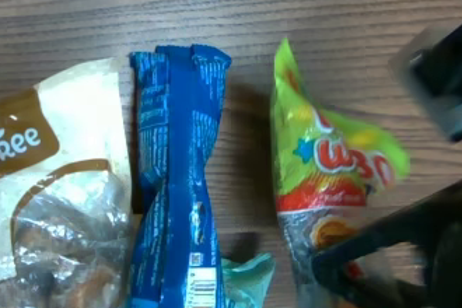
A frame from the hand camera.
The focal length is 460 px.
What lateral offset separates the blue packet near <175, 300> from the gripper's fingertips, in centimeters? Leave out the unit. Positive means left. +0.5
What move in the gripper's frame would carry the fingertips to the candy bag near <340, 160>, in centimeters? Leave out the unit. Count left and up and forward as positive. -7.9, -6.3, +12.3
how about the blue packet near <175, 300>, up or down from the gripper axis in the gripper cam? down
